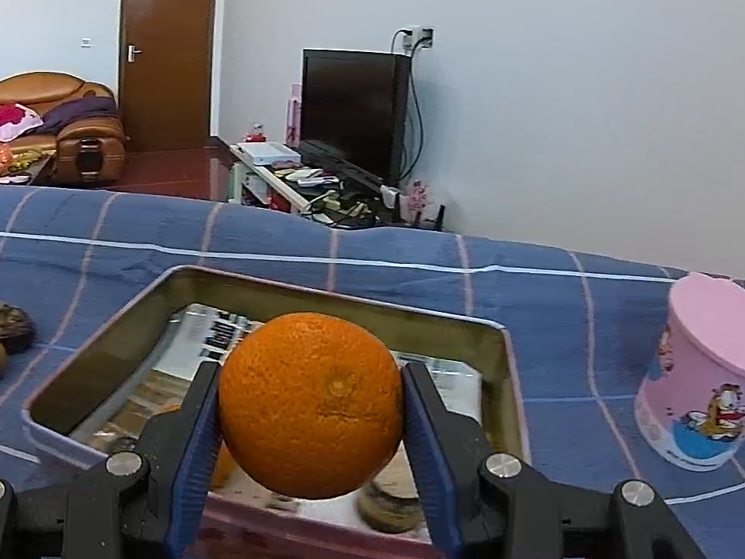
Question: teleop here, will the orange at (310, 389) fit between the pads at 3 centimeters open?
Answer: no

Question: What depth does the camera see the orange at (310, 389) at? Roughly is fine.
Answer: 10 centimeters

